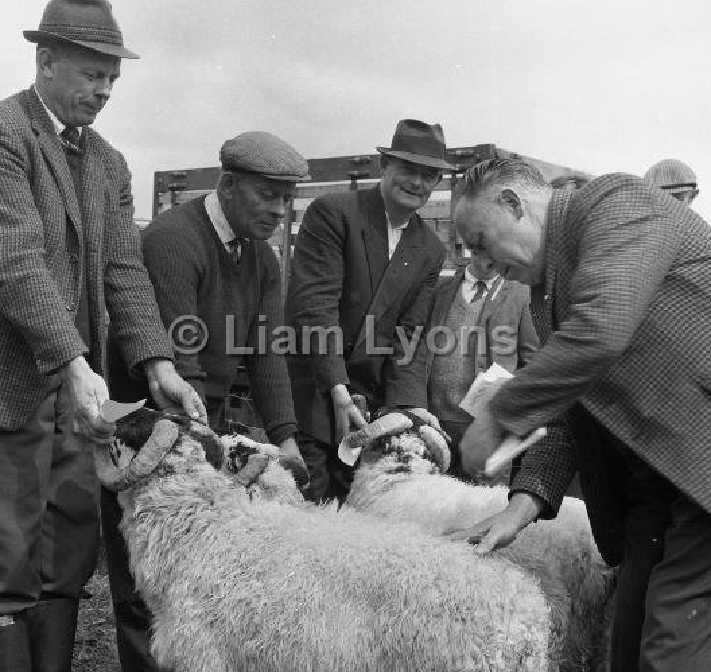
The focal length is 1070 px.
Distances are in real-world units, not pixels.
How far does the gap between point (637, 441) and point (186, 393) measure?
1.66 meters

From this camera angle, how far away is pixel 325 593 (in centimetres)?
317

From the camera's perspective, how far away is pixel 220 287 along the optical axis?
430 cm

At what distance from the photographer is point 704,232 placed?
2748 millimetres

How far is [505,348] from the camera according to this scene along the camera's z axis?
563 centimetres

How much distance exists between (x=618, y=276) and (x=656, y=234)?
172mm

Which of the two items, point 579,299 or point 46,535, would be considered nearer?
point 579,299

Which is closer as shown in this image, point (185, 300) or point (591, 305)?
point (591, 305)

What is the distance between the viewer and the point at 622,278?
2.56 meters

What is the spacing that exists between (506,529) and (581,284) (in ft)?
2.99

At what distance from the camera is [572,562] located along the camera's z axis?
3.63 m

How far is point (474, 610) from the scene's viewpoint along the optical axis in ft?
9.80

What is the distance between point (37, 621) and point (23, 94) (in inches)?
68.0

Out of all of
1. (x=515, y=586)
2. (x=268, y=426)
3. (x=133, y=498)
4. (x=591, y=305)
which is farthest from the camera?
(x=268, y=426)

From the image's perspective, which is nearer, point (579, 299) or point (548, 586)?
point (579, 299)

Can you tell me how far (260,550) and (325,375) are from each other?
1.31 metres

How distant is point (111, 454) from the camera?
137 inches

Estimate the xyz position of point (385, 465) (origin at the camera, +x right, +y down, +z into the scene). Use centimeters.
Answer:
(12, 52, 432)

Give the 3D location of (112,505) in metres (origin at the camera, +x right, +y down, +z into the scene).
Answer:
(-0.96, 0.67, 4.22)

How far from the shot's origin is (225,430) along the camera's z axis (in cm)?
468

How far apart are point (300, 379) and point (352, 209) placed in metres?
0.80

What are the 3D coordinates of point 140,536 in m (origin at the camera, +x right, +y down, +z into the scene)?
(-0.71, 0.67, 3.56)

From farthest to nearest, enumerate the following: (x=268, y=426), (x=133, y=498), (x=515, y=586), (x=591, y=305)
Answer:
(x=268, y=426) → (x=133, y=498) → (x=515, y=586) → (x=591, y=305)
